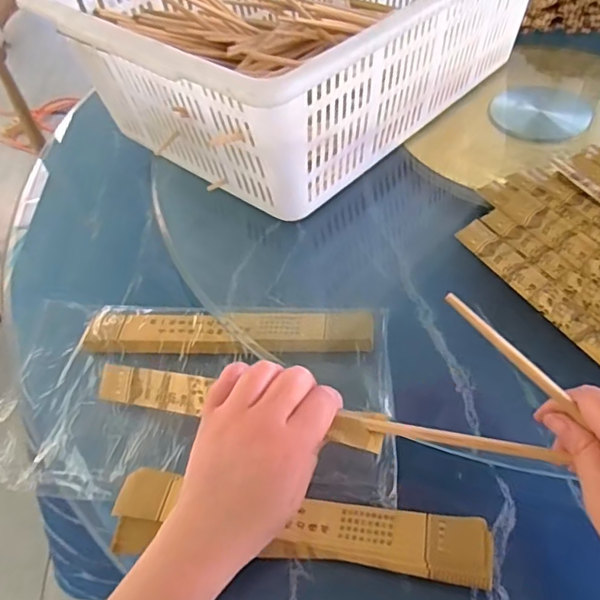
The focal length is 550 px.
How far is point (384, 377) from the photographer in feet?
1.515

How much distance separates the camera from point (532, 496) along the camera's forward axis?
46.1 centimetres

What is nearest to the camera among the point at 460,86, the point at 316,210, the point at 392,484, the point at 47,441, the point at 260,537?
the point at 260,537

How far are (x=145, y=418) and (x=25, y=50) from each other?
7.154ft

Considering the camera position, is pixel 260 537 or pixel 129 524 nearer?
pixel 260 537

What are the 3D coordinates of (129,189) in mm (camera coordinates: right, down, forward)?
(-198, -129, 663)

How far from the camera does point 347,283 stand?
2.095ft

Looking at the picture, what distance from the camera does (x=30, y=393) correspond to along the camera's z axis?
492mm

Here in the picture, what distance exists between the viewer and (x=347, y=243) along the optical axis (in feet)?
2.025

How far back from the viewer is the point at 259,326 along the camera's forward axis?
19.42 inches

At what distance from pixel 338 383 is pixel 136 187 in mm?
357

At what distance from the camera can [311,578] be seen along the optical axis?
0.376 meters

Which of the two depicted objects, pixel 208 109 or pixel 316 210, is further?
pixel 316 210

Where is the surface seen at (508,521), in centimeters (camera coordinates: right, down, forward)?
(14.9, 15.8, 38.2)

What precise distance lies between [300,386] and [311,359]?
0.365ft

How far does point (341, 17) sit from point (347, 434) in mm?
488

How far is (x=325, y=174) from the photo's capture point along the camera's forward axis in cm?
54.2

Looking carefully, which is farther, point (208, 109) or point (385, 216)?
point (385, 216)

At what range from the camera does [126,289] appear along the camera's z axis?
22.47 inches

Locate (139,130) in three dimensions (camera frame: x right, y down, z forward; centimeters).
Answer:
(-18.1, -19.2, 64.3)

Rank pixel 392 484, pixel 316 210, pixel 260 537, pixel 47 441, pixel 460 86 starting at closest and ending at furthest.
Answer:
pixel 260 537 → pixel 392 484 → pixel 47 441 → pixel 316 210 → pixel 460 86

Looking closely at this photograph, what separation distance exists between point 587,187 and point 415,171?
0.230 metres

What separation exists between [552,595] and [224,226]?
0.477 metres
